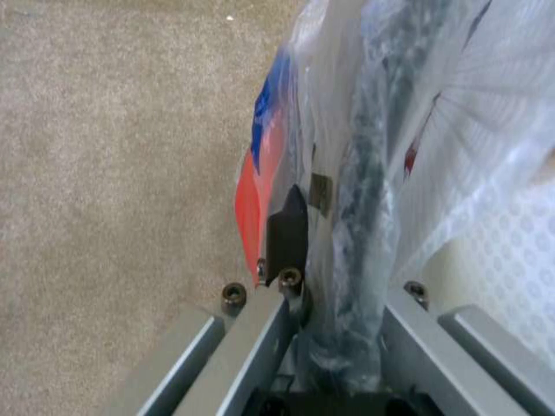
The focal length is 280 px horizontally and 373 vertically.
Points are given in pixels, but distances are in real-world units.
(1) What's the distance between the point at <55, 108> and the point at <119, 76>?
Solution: Around 9.6 cm
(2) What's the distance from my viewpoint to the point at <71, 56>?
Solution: Around 42.8 cm
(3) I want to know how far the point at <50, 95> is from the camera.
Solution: Around 41.2 cm
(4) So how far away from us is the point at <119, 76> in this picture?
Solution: Around 43.8 cm
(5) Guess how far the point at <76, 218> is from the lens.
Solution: Around 39.3 cm
